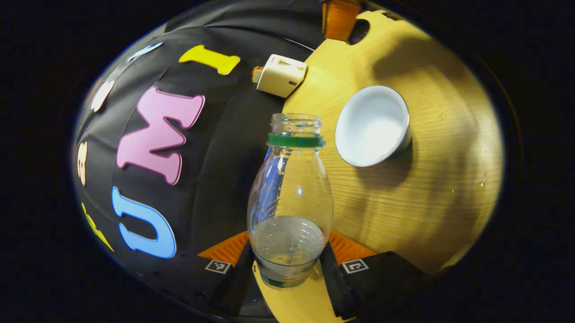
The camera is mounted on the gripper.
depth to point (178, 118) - 34.9cm
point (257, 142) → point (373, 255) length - 48.8cm
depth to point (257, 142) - 49.7cm
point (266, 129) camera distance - 51.5cm
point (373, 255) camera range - 6.3cm
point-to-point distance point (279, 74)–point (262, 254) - 47.9cm
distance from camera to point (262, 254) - 8.0cm
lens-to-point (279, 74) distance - 36.6cm
